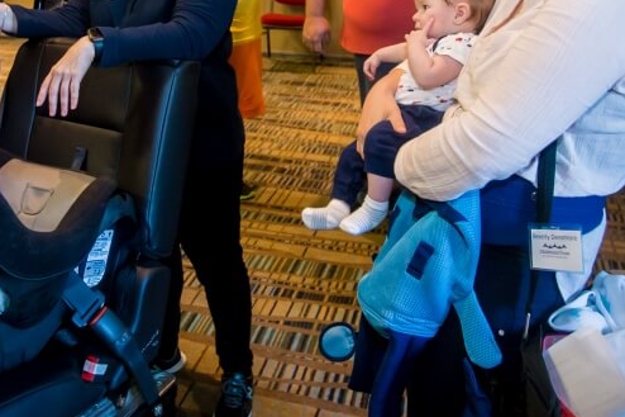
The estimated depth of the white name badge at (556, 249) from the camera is 1.71 m.
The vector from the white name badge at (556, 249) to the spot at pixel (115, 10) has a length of 1.11 m.
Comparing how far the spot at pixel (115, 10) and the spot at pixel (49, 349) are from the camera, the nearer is the spot at pixel (49, 349).
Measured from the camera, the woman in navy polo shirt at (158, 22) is 2.18 m away.
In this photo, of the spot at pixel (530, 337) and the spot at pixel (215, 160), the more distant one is the spot at pixel (215, 160).
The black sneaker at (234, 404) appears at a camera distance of 2.50 m.
